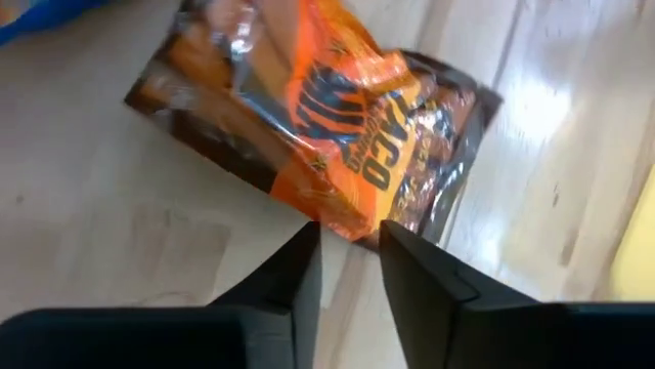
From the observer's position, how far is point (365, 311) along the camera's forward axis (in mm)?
131

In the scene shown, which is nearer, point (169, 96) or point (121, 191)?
point (169, 96)

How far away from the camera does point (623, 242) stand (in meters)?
0.19

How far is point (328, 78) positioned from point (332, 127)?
0.01m

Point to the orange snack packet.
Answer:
(329,138)

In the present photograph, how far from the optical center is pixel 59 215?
9.1 centimetres

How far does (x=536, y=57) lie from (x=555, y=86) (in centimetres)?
1.8

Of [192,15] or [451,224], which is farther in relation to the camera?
[451,224]

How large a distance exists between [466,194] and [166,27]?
0.13 meters

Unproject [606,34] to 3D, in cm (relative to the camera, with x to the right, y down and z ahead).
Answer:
(14.8, -7.8, 17.4)

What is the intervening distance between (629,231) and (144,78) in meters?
0.25

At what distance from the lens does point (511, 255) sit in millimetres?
159

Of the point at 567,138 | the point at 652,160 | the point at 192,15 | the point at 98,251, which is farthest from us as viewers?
the point at 652,160

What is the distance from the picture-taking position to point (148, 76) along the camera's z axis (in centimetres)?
7.2

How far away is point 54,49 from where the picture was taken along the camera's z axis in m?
0.09

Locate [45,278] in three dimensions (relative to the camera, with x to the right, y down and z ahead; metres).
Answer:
(-0.078, 0.026, 0.091)

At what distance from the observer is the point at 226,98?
0.08m

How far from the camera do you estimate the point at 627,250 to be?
0.19 metres
